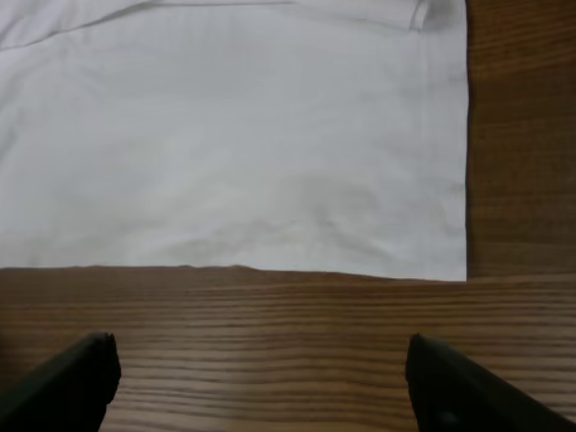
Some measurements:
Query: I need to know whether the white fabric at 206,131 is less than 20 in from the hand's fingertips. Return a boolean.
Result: True
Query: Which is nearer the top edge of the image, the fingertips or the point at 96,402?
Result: The fingertips
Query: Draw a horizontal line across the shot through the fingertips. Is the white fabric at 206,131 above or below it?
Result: Above
